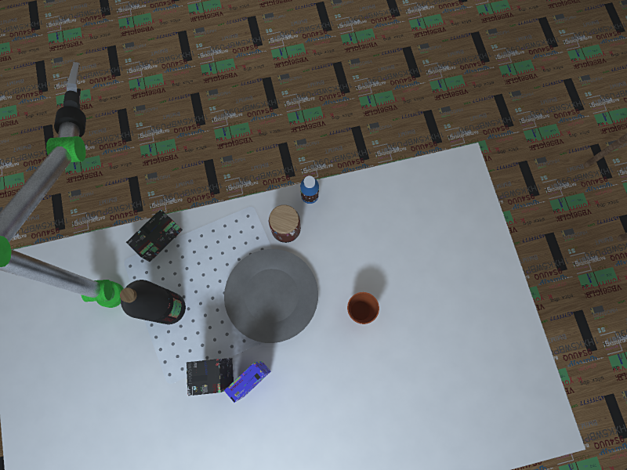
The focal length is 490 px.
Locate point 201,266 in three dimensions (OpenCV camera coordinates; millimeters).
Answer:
(-312, 89, 1358)

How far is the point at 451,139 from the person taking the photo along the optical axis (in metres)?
2.372

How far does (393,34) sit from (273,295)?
1.761 metres

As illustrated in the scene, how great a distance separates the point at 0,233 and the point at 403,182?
999mm

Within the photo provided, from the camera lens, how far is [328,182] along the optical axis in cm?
141.8

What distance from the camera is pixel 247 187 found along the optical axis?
231.5cm

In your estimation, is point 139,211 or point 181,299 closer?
point 181,299

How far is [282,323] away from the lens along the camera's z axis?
1.313 meters

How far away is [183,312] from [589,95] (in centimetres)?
224.7

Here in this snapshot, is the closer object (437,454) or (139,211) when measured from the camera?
(437,454)

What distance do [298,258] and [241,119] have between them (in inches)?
50.01

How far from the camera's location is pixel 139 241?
4.262 ft

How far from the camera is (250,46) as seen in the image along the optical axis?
8.194ft

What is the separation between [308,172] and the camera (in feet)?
7.653

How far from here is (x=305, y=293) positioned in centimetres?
132.9

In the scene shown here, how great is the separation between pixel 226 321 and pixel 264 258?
0.199 meters

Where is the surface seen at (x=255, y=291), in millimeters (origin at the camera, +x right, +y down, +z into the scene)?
(-161, 154, 1337)

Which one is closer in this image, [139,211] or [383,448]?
[383,448]

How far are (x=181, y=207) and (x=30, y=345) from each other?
1.079 metres

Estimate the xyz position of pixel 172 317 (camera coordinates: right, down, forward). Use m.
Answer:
(-0.362, 0.213, 1.252)

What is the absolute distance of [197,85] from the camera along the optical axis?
2.445 metres
